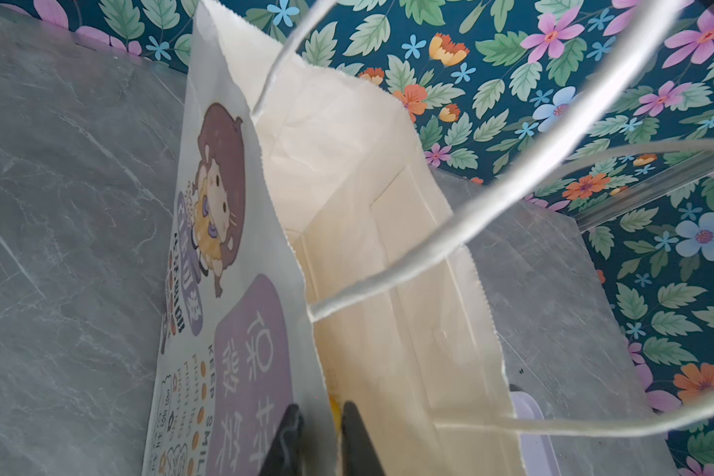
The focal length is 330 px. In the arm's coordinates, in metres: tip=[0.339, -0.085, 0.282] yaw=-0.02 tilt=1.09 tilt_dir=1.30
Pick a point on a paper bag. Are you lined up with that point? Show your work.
Paper bag: at (344, 181)
Spot straight below the gripper: (195, 447)
Error right in the image ≈ 0.050 m
Error up in the image ≈ 0.153 m
Image right, in the arm's axes = (cos(yaw), sin(yaw)) = (cos(-0.02), sin(-0.02)) = (1.000, -0.020)
Image up, in the arm's axes = (-sin(yaw), cos(yaw)) = (0.020, 1.000)
Move = error right × image right + error up × image up = 0.050 × (1.000, -0.020) + 0.153 × (0.020, 1.000) = (0.053, 0.152) m
New position = tip + move = (0.339, -0.085) + (0.053, 0.152) = (0.392, 0.067) m
Length of the move = √(0.053² + 0.152²) = 0.161 m
Lined up (within 0.02 m)? 0.161 ≥ 0.02, so no
